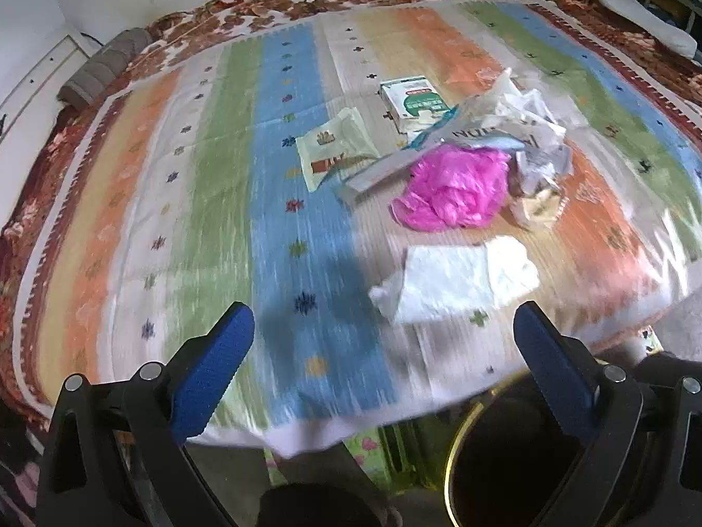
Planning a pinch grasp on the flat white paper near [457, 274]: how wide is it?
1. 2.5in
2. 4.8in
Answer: 1
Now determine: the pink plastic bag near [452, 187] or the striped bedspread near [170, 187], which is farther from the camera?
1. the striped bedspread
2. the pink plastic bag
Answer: 1
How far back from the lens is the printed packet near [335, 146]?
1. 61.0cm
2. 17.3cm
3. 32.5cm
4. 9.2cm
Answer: 3
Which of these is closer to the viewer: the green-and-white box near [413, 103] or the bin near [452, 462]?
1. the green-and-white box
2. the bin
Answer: 2
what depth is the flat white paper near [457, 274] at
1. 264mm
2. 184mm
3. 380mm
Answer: 1
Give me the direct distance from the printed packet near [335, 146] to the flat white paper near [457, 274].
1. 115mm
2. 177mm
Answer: 2
